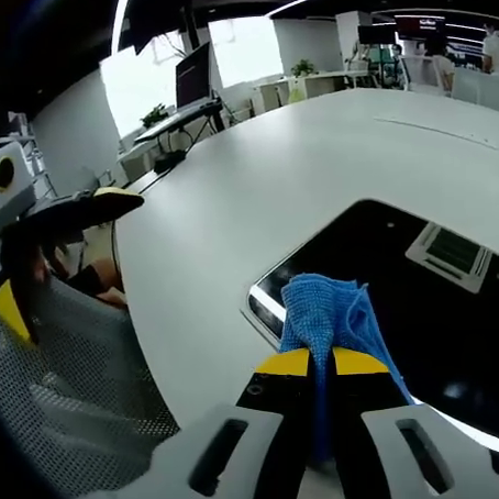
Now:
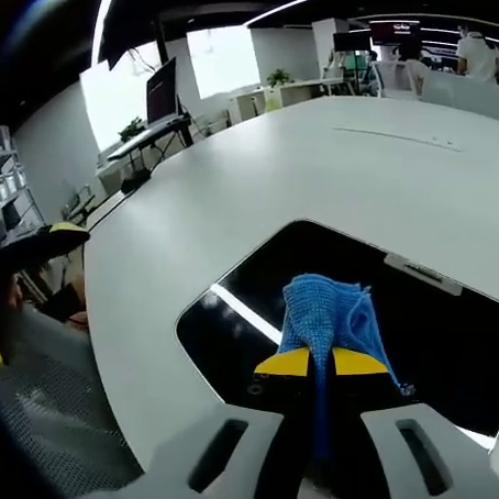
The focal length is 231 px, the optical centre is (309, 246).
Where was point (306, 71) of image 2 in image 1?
[329, 63]
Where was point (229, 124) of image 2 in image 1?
[252, 113]
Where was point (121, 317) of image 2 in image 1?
[166, 289]
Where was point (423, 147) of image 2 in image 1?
[458, 142]
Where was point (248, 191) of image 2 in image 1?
[298, 172]
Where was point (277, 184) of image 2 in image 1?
[326, 166]
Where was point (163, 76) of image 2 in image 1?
[194, 61]
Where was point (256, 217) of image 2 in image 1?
[311, 194]
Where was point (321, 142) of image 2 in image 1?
[361, 130]
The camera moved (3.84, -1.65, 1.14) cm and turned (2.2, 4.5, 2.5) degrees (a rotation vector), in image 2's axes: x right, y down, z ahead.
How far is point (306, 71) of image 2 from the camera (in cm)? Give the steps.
Match in image 1: (329, 63)
Lens distortion: too large to triangulate
Depth by eye: about 480.5 cm
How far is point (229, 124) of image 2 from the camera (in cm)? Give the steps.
Match in image 1: (252, 113)
Lens distortion: too large to triangulate
Depth by eye: about 431.8 cm
